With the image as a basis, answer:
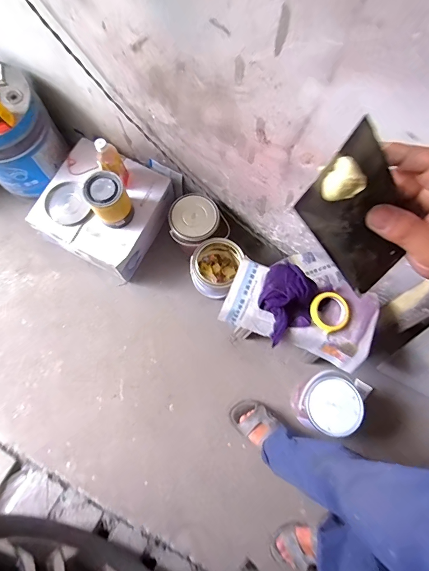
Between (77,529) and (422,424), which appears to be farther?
(422,424)

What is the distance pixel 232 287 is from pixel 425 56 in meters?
0.619

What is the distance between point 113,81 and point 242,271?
58.8 centimetres

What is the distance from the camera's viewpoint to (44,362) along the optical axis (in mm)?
1142

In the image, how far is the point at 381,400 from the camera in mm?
1195

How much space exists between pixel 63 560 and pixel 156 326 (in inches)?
25.29

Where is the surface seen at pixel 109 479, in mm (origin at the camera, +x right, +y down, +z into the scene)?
(-309, 572, 1035)

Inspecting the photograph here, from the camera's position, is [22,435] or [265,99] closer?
[265,99]

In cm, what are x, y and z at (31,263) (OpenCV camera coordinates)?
(-64.5, -7.7, 124.1)

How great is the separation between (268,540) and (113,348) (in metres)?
0.720

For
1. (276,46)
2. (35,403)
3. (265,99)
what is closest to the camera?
(276,46)

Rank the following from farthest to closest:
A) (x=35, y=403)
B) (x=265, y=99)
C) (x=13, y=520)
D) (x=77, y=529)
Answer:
(x=35, y=403), (x=77, y=529), (x=13, y=520), (x=265, y=99)

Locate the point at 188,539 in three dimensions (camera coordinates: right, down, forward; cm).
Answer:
(-7.6, 74.1, 102.6)

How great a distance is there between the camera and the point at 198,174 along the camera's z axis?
1.080 metres

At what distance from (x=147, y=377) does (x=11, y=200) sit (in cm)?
82.2

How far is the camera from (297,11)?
0.518 m

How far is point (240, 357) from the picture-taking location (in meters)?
1.140

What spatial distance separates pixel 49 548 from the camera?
0.873m

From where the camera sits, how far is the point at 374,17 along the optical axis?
1.551 ft

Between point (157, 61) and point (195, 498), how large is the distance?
114.5 centimetres

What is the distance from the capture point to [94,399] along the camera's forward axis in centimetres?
110.9

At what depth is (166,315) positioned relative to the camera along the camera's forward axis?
3.841 feet

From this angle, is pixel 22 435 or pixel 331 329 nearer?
pixel 331 329
